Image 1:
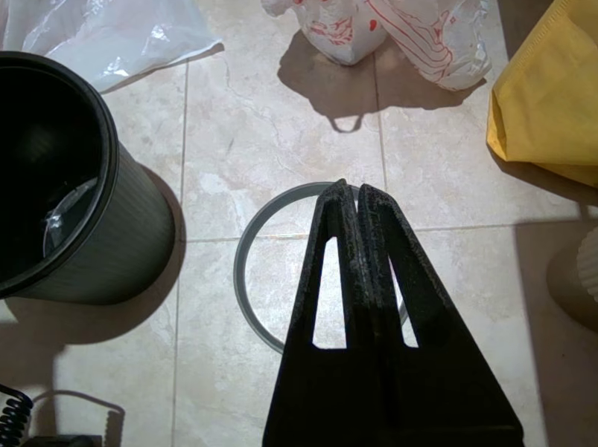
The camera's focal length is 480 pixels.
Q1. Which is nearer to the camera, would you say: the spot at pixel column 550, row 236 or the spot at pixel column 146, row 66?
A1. spot at pixel column 550, row 236

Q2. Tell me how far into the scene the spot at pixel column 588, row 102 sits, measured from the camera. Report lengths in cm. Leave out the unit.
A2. 52.5

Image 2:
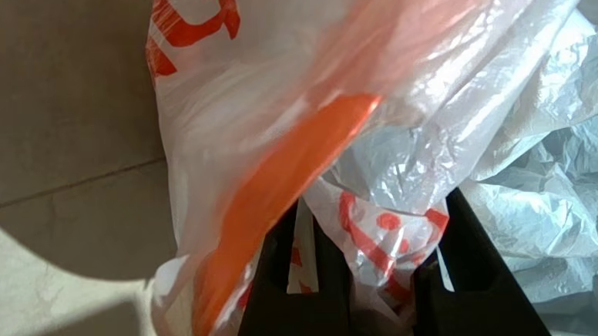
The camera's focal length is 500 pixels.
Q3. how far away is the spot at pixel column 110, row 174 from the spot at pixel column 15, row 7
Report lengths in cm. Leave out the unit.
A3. 12.6

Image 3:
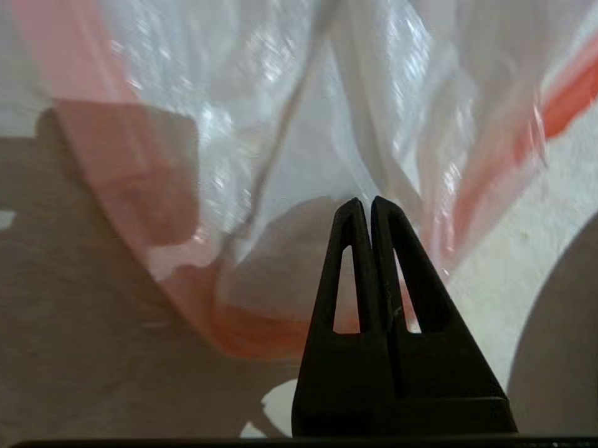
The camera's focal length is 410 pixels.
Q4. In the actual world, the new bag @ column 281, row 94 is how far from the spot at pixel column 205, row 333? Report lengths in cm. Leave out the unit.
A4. 9.7

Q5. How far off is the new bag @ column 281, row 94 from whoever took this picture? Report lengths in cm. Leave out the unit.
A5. 15.6

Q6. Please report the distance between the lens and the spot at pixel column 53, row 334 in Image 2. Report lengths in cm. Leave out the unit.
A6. 38.9

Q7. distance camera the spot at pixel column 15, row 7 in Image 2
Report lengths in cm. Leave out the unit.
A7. 31.2

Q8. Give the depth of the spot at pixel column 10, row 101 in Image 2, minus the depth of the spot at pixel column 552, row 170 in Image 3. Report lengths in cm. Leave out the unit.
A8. 13.5

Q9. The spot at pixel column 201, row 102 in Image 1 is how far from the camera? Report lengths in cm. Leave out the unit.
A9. 74.8

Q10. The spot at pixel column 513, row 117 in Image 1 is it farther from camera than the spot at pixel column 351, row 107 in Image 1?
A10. no

